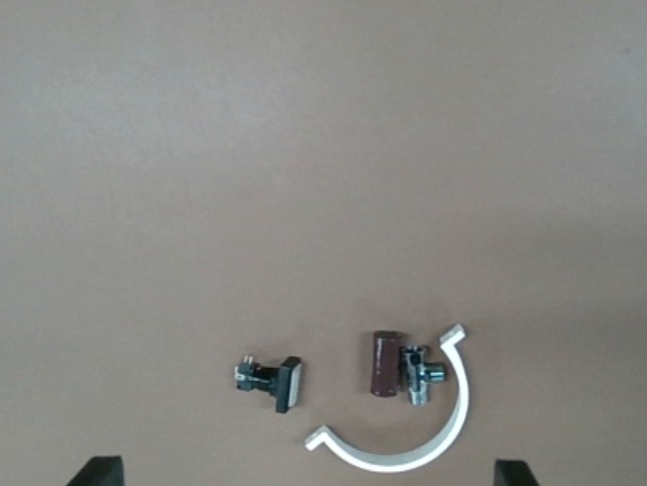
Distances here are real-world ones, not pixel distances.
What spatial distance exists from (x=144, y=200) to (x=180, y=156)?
0.188 ft

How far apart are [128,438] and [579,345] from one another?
1.570 feet

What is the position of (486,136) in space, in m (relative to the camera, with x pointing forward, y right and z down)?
(0.596, 0.156, -0.101)

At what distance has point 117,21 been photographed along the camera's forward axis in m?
0.609

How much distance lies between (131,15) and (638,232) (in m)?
0.530

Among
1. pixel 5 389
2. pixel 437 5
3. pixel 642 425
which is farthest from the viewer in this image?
pixel 5 389

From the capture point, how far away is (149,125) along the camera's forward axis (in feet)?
2.035

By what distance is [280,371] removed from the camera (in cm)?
62.1

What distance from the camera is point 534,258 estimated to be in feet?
1.993

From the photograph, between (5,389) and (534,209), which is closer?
(534,209)

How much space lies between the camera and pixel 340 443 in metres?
0.636

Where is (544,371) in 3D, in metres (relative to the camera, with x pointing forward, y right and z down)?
(0.622, 0.224, 0.130)

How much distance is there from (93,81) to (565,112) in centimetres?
45.5

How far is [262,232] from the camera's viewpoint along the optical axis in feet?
2.054

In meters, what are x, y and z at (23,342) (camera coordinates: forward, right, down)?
(0.663, -0.313, 0.104)

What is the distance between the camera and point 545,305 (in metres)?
0.613

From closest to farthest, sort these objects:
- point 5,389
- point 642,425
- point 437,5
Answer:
1. point 437,5
2. point 642,425
3. point 5,389

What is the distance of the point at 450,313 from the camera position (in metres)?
0.622

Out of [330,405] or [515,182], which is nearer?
[515,182]

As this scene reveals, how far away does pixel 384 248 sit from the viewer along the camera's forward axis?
0.618m

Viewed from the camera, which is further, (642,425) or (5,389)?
(5,389)

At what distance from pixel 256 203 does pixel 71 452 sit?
0.338 metres

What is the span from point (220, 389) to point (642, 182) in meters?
0.468
